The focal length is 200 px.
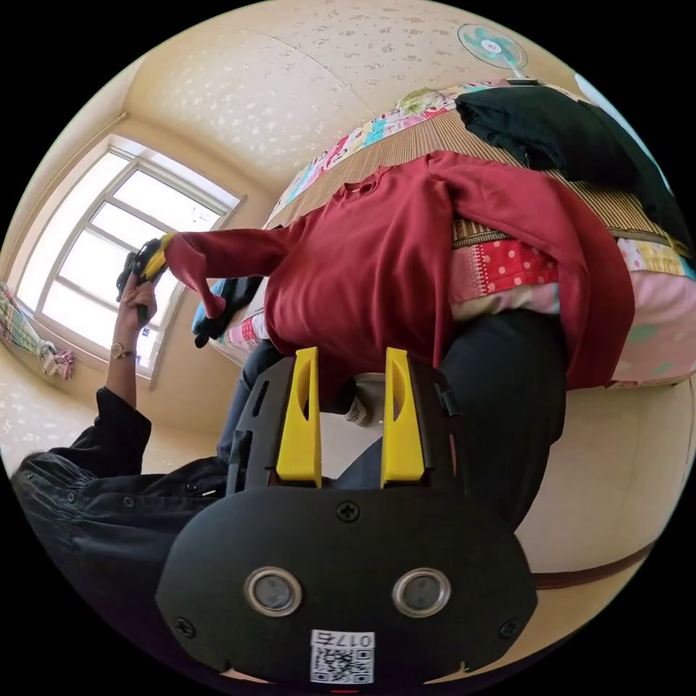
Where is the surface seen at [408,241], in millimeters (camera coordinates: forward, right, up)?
(243, 83, 150)

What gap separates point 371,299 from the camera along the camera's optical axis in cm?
30.7

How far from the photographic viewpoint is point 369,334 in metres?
0.353

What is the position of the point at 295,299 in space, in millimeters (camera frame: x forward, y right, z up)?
(427, -114, 119)

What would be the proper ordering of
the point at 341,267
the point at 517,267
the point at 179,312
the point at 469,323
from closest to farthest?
1. the point at 517,267
2. the point at 469,323
3. the point at 341,267
4. the point at 179,312

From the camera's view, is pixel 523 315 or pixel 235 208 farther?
pixel 235 208

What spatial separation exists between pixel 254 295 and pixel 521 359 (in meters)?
0.802

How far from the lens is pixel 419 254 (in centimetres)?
23.4

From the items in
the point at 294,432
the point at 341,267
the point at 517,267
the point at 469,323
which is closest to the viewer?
the point at 294,432

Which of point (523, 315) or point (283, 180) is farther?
point (283, 180)

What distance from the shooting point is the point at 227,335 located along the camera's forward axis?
831 millimetres

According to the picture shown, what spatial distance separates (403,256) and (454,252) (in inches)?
2.65

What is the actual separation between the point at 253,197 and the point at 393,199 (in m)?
2.222

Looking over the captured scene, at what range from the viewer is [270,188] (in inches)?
69.26

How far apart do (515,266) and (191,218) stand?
2614mm

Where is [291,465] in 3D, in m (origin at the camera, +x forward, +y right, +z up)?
(0.061, -0.019, -0.038)

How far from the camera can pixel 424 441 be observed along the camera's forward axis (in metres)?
0.067

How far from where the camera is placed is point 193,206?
4.796 ft

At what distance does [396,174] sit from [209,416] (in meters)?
2.038

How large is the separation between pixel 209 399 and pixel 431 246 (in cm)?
194.3

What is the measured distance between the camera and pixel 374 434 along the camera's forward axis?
0.951 metres

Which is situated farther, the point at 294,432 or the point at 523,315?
the point at 523,315

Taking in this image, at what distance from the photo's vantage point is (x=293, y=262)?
47.1 centimetres
